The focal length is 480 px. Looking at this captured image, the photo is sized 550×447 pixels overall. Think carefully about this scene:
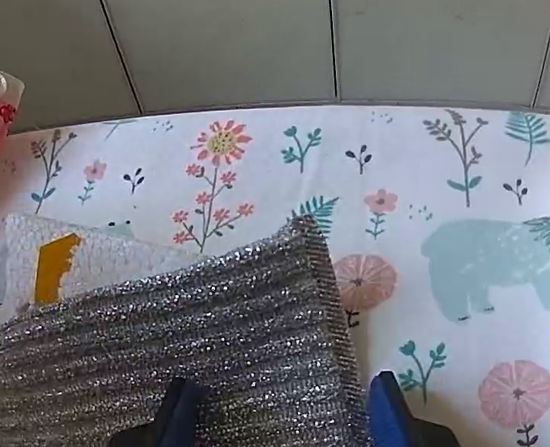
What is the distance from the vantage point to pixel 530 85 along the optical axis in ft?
2.613

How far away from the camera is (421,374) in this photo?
0.126m

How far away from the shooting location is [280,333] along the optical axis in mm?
126

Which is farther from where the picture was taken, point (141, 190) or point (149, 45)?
point (149, 45)

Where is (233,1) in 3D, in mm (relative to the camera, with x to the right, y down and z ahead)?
(-70, -379, 745)

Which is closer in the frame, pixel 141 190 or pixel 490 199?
pixel 490 199

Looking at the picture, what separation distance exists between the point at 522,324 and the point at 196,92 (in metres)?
0.861

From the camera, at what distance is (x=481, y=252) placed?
146 millimetres

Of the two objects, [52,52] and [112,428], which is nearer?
[112,428]

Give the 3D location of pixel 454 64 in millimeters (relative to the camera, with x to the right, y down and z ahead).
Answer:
(326, -297, 794)

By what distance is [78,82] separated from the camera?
891mm

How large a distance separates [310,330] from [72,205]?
11.7 centimetres

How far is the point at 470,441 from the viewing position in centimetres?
11.1

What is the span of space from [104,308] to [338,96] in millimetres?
822

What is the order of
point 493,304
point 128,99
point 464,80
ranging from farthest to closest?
point 128,99 > point 464,80 > point 493,304

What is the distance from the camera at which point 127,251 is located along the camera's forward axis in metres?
0.139

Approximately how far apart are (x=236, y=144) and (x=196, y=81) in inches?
29.63

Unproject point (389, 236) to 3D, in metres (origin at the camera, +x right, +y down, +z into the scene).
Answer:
(0.038, 0.004, 0.156)

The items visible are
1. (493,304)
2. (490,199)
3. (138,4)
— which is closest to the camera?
(493,304)

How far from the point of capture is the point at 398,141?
0.570ft

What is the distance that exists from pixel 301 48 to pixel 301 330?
76.7 cm

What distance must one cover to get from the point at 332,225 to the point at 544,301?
0.076 m

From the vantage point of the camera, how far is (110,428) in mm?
115
